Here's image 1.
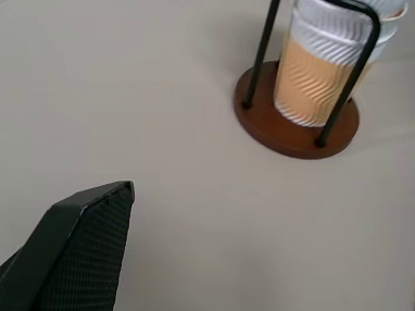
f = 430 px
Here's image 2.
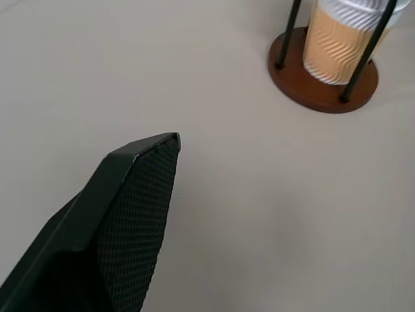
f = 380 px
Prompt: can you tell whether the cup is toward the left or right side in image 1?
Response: Right.

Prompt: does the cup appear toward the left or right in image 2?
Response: Right.

